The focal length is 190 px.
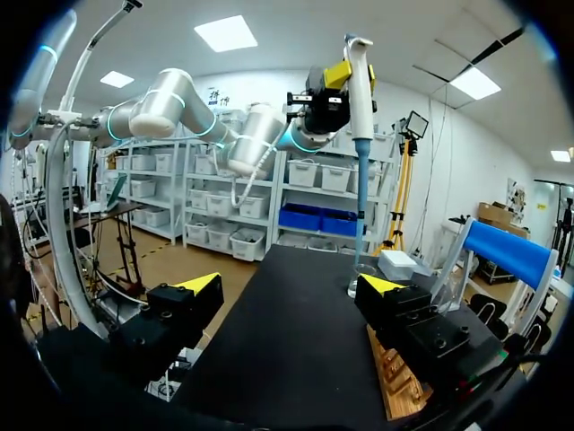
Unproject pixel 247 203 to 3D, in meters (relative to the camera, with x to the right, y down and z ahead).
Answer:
(-0.461, -0.067, 2.005)

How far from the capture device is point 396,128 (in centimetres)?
159.3

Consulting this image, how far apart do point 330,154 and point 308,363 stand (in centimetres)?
215.8

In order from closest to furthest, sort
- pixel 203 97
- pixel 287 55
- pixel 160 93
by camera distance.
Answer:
pixel 160 93 → pixel 287 55 → pixel 203 97

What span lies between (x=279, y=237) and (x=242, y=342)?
188.2 cm

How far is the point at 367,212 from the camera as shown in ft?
7.563

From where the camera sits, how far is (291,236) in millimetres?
2274

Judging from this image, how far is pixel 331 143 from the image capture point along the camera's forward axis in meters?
1.882

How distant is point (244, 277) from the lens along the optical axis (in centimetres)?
179.0

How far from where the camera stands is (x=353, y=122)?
180 millimetres

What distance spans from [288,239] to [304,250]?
1432 millimetres

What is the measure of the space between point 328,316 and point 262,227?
6.524 ft

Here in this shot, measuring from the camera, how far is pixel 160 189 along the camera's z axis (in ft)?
8.675

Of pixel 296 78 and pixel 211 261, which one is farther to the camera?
pixel 296 78

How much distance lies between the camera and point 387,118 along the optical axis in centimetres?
210.1

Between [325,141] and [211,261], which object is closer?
[325,141]

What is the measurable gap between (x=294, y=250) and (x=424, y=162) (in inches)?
95.82

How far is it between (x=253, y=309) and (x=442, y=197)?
2.930m

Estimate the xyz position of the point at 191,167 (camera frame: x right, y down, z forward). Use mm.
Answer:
(-1339, -567, 2259)

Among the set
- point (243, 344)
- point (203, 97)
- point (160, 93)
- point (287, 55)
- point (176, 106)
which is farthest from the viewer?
point (203, 97)

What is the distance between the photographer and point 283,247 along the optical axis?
0.779 m

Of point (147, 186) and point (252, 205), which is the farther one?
point (147, 186)

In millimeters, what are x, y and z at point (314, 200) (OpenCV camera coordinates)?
(301, -114, 2420)
